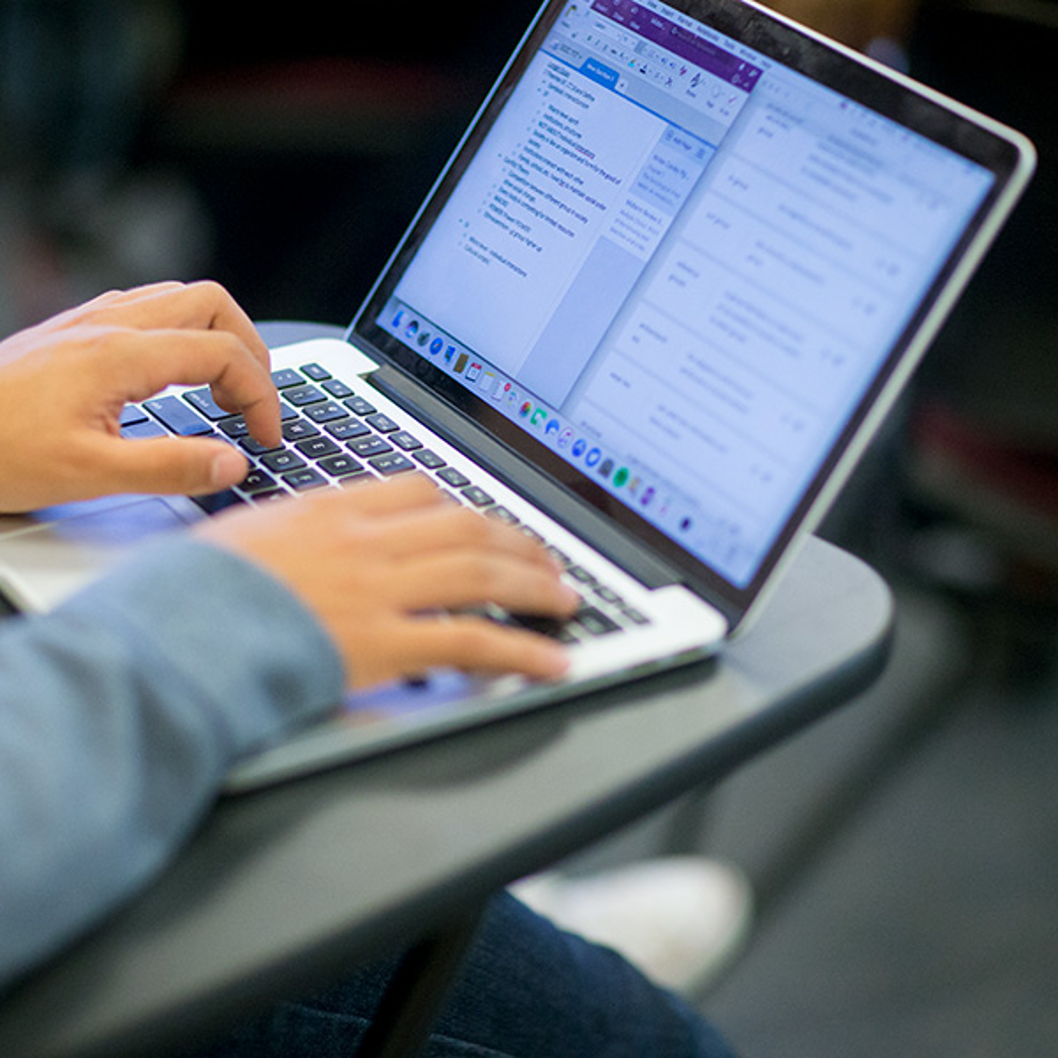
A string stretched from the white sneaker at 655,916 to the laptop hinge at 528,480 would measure 0.48 metres.
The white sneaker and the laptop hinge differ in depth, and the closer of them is the laptop hinge.
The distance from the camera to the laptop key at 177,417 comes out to 0.80 metres.
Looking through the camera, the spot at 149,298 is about 0.78 metres away.
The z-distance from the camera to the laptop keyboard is 0.78 metres.
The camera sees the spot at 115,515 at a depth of 0.73 metres.
